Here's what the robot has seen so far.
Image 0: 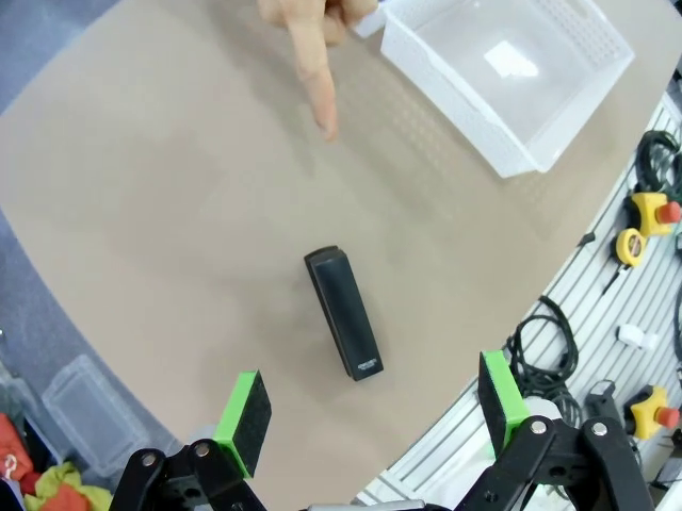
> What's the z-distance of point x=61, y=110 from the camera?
32.3 centimetres
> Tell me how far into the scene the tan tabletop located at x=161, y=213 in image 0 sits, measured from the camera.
33.6 centimetres
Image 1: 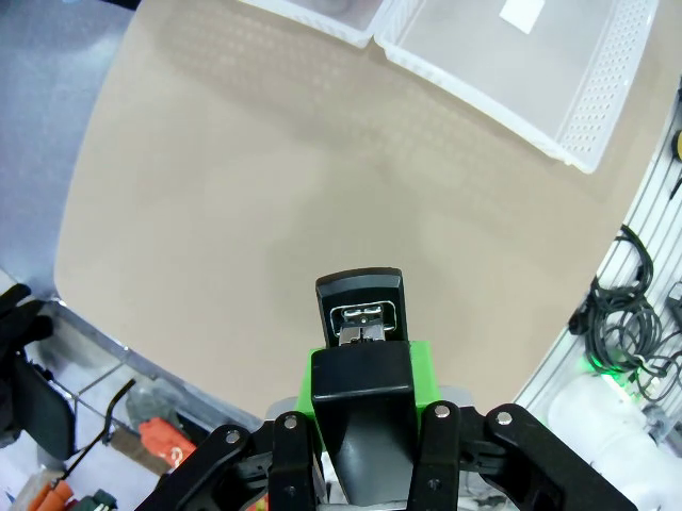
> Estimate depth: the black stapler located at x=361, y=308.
13.8 centimetres
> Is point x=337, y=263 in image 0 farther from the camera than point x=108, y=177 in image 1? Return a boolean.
false
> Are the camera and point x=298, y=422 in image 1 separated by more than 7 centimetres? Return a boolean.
true
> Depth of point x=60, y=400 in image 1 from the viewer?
107.3 centimetres
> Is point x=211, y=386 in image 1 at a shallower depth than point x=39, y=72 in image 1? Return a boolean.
true
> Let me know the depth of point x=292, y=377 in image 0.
34.5 centimetres
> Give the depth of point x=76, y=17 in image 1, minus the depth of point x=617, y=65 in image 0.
77.2 centimetres
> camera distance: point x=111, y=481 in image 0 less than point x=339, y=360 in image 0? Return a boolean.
false
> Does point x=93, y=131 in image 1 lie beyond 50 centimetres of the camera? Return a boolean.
false
